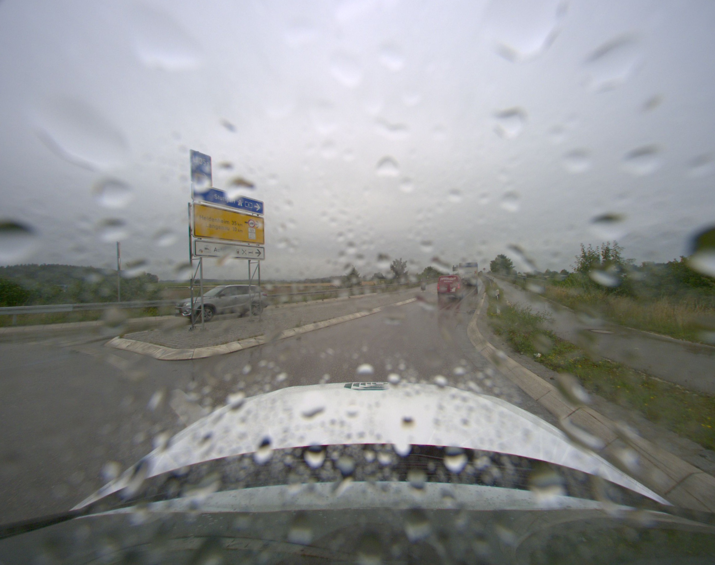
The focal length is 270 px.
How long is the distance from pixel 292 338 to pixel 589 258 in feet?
64.7

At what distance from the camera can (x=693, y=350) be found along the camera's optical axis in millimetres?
4901

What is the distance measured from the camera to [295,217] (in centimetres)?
985

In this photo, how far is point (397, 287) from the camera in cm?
3728

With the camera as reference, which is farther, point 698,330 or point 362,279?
point 362,279

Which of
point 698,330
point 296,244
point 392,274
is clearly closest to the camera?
point 698,330

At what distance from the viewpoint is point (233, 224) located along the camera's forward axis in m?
8.67

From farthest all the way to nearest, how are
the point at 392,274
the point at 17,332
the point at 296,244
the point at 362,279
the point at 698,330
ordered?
1. the point at 392,274
2. the point at 362,279
3. the point at 17,332
4. the point at 296,244
5. the point at 698,330

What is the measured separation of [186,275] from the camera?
7926 millimetres

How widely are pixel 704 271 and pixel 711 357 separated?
11.0 meters

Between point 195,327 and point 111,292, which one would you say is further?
point 111,292

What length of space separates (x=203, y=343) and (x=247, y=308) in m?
7.50

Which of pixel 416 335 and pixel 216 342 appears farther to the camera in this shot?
pixel 416 335

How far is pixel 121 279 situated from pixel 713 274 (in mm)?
28610

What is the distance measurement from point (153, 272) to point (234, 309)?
5.60m

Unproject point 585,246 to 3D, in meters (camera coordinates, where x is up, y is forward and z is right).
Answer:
(2.35, 18.43, 15.36)

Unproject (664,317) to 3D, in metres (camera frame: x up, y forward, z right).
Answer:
(-1.02, 7.48, 8.43)

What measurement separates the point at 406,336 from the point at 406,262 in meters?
43.6

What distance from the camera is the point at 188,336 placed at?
7305 mm

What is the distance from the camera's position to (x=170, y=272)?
7.65m

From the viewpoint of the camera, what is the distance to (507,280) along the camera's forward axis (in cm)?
5182

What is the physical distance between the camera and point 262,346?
7.11 m

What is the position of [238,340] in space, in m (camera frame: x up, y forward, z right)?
(-1.46, 6.64, -3.08)
